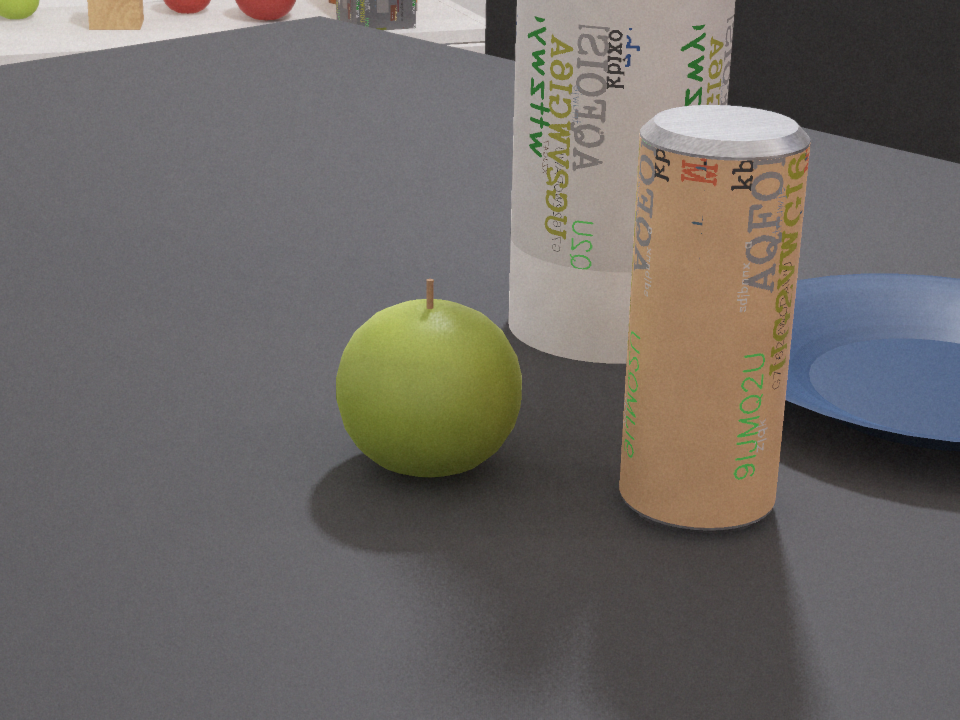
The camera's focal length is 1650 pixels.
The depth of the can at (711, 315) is 51 centimeters.
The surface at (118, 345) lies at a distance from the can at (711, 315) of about 29 centimeters.
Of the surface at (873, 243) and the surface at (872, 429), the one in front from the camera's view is the surface at (872, 429).
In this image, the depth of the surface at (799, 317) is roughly 70 centimeters.
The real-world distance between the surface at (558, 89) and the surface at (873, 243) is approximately 26 centimeters.
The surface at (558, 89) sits 65 centimeters from the camera.
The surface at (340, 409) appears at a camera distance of 57 centimeters.
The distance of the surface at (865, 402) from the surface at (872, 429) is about 3 centimeters.
